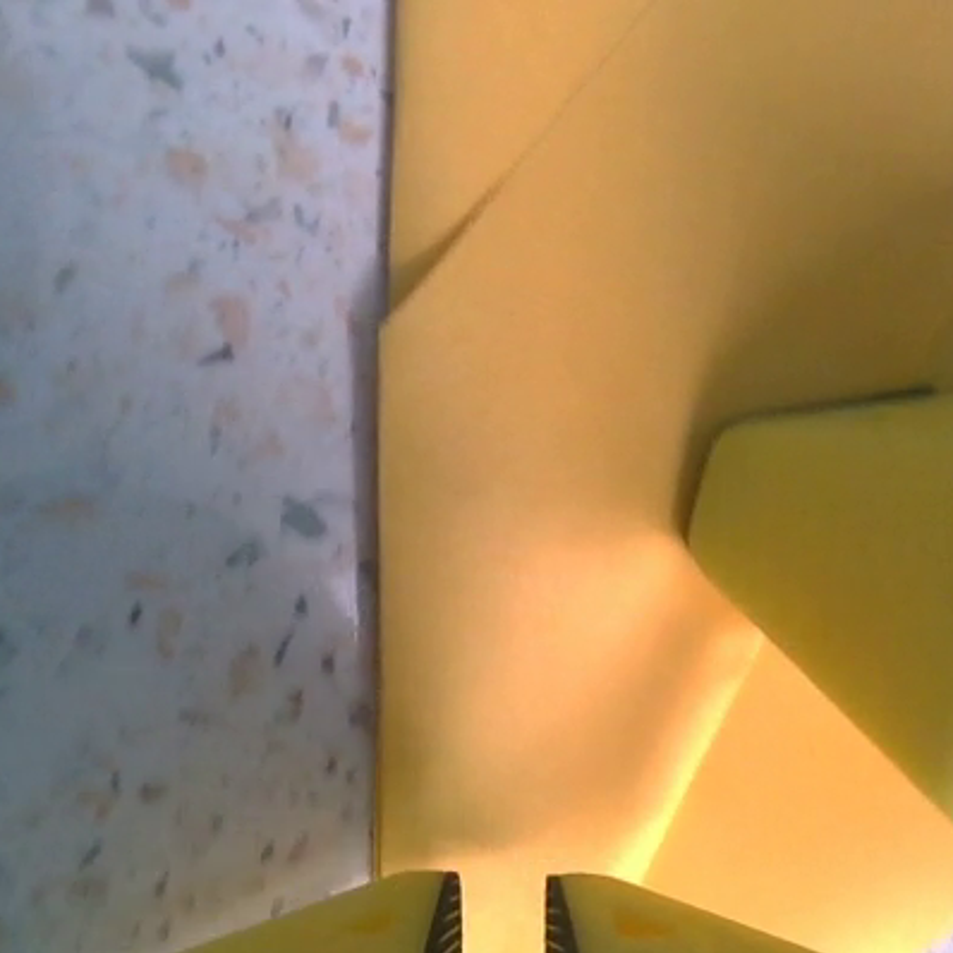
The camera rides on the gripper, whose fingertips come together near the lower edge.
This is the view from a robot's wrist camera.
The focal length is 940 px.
Q: If I'm the end effector, what's the offset to the folded sheet at <539, 480> from my fingertips? [millimeters]
A: 3 millimeters to the right, 40 millimeters up, 16 millimeters forward.
